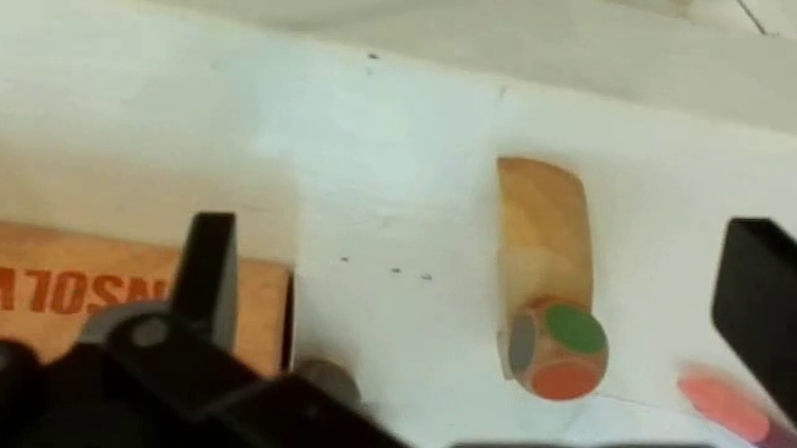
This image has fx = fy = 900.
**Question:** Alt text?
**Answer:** A robot gripper over a white surface with a wooden piece, a die with coloured dots and an orange-brown box with red lettering.

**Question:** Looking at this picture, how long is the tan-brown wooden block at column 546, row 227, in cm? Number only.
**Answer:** 6.2

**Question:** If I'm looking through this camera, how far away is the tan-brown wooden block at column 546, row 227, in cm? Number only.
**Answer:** 23.3

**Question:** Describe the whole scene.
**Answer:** Black gripper fingers reach in from the left and right over a whitish surface with a few small dark marks. Between them are a light brown wooden piece and a wooden die with green, red and grey circles on its faces. An orange-brown box-like object with red lettering lies at the left, and a blurry pinkish-red object is at the lower right.

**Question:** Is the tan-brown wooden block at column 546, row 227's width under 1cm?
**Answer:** No.

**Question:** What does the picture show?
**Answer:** It shows a close view past black gripper fingers of a few small objects on a white surface, including a wooden die with coloured circles next to a tan wooden piece.

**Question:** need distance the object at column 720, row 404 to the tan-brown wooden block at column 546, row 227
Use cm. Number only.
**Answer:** 11.1

